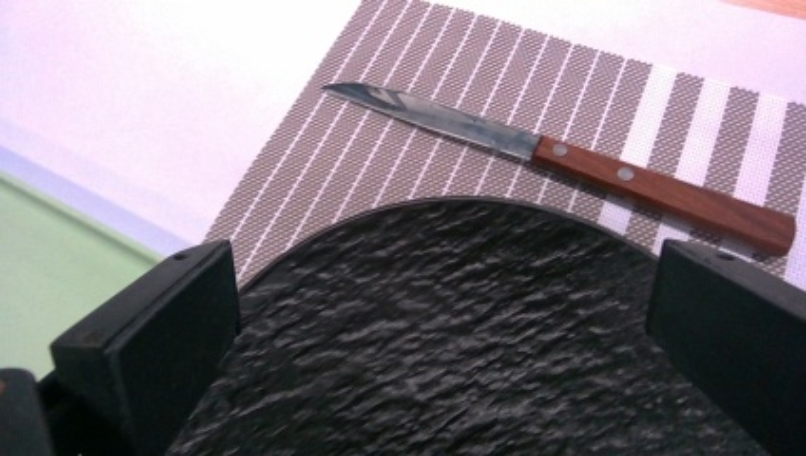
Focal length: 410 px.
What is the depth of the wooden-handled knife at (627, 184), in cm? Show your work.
Actual size ≈ 20.2 cm
Edges: (331, 85), (794, 240)
Apparent size = √((794 − 331)² + (240 − 85)²) = 488 px
Depth = focal length × actual size / apparent size = 410 × 20.2 / 488 = 17.0 cm
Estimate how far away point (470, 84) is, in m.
0.20
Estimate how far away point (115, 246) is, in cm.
18.3
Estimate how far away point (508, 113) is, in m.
0.19
